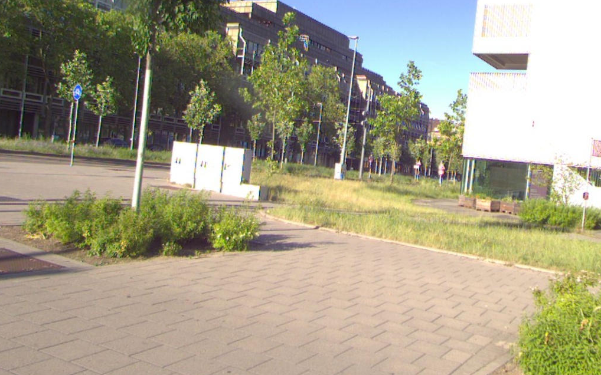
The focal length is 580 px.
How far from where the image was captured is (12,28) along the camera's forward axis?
56.0 m

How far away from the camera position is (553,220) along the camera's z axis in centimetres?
2158

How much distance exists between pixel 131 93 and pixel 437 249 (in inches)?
2559

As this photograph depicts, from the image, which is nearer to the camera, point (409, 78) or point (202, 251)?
point (202, 251)

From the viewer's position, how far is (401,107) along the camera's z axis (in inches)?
1396

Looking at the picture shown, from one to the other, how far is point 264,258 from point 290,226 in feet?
11.6

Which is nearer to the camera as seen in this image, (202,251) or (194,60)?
(202,251)

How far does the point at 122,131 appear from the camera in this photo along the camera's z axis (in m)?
82.0

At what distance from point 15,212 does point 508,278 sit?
25.7ft

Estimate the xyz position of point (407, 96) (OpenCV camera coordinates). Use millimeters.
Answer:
(6748, -5473, 35917)

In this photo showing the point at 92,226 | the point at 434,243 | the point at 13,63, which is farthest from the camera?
the point at 13,63

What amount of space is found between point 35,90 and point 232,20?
7010 centimetres

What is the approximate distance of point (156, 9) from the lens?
326 inches

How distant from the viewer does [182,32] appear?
8.43 m

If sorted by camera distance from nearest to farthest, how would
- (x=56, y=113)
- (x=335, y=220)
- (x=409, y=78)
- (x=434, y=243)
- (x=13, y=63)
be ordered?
(x=434, y=243) → (x=335, y=220) → (x=409, y=78) → (x=13, y=63) → (x=56, y=113)

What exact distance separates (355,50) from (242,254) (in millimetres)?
28503

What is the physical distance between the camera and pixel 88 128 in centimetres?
7836

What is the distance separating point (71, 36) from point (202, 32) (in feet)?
198

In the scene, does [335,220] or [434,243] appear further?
[335,220]

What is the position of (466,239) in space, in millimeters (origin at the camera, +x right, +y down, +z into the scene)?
(3085, 938, 10520)

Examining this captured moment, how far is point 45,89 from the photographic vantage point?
71205 mm

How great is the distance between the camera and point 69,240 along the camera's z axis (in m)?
7.48

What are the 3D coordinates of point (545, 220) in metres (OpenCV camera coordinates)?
(9.68, 1.29, 21.96)
